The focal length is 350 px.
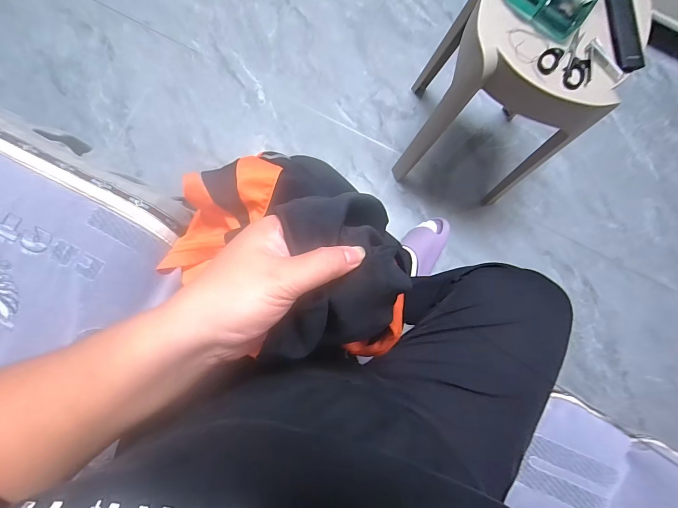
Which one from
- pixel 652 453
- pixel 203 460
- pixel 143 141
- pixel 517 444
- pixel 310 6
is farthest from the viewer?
pixel 310 6

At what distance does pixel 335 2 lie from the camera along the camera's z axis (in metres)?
1.045

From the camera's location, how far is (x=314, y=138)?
0.980 metres

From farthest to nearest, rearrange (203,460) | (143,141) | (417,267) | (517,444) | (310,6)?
(310,6), (143,141), (417,267), (517,444), (203,460)

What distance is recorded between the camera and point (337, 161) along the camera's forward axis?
973 mm

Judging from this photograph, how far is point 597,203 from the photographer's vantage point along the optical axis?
1054 mm

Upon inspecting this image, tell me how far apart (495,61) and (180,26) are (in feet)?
2.893

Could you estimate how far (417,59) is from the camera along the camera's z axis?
103.9 cm

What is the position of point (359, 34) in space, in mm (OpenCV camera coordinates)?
(61, -659, 1039)

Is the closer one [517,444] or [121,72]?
[517,444]

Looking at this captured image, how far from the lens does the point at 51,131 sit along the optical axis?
0.570m

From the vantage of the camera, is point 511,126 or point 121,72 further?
point 511,126

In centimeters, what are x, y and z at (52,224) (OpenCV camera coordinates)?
(-38.8, -4.0, 46.8)

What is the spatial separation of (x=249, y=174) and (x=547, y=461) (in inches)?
22.00

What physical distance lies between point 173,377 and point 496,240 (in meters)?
0.899

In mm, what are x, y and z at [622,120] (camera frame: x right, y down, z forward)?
(925, -436, 1128)

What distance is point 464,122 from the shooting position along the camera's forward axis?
107.0 cm

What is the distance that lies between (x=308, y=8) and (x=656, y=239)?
123.8 centimetres

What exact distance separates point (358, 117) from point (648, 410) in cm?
110.7

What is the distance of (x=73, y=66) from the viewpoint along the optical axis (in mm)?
937

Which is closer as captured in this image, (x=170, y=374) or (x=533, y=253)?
(x=170, y=374)

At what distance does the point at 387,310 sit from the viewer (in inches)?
10.84

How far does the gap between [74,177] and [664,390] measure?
4.709 ft
